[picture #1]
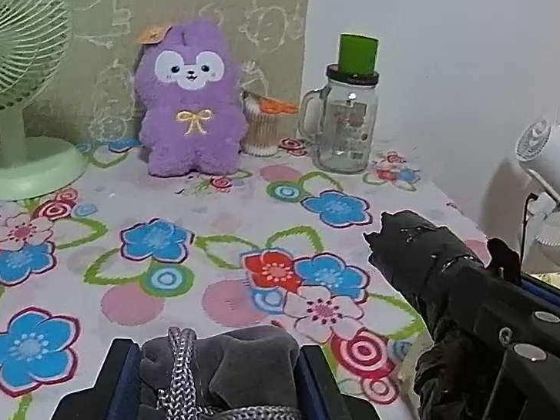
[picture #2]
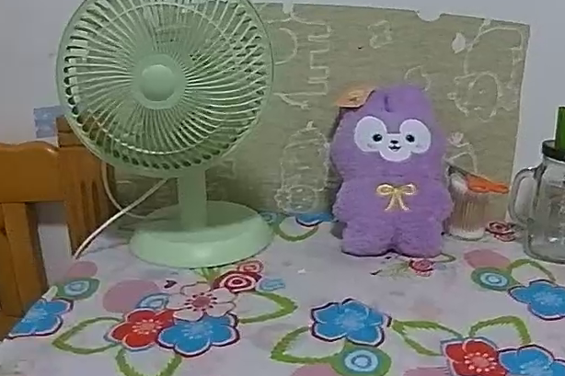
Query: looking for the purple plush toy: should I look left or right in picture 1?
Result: Left
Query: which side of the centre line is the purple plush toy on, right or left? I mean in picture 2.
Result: Right
